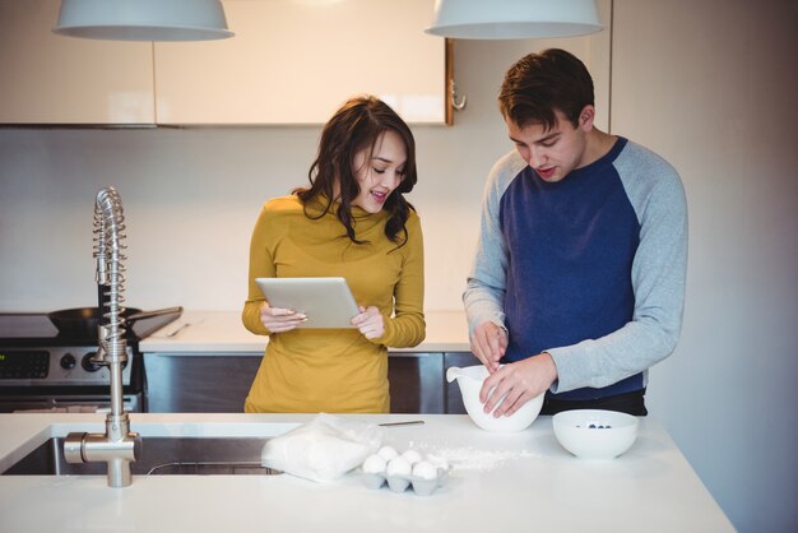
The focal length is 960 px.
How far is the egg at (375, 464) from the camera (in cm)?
164.5
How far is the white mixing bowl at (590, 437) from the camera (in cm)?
177.8
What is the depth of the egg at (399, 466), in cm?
162.5
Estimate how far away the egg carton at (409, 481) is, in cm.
163.7
